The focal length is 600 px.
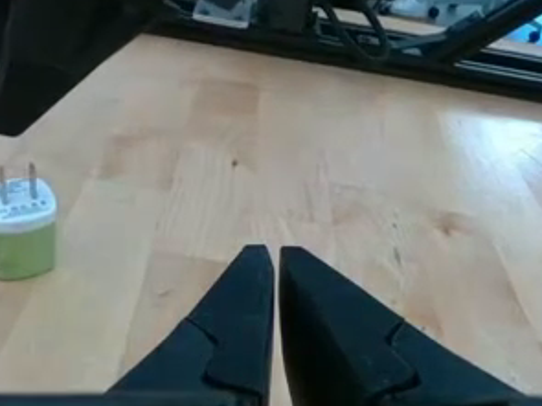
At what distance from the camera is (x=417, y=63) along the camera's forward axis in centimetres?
53.6

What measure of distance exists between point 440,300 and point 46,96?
0.211 meters

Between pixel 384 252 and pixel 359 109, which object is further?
pixel 359 109

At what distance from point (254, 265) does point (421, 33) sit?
53.3cm

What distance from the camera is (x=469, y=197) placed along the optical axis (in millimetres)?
392

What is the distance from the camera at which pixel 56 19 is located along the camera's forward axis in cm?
18.1

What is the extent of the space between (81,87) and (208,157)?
118mm

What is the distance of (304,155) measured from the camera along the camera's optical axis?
0.395 metres

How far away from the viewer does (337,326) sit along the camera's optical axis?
0.251ft

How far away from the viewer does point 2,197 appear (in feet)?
0.803

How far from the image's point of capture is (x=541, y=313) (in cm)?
31.5

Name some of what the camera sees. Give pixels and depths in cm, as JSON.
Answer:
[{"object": "green-and-white plug adapter", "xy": [21, 228], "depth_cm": 24.1}]

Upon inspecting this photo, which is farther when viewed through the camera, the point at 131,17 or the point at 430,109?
the point at 430,109

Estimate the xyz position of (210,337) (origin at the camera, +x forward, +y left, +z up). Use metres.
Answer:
(0.072, 0.007, -0.016)

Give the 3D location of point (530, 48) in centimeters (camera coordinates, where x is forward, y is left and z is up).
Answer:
(61.7, -26.1, 15.7)

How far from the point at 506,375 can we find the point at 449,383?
0.768ft

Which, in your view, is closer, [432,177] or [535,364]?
[535,364]

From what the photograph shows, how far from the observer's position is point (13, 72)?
187mm
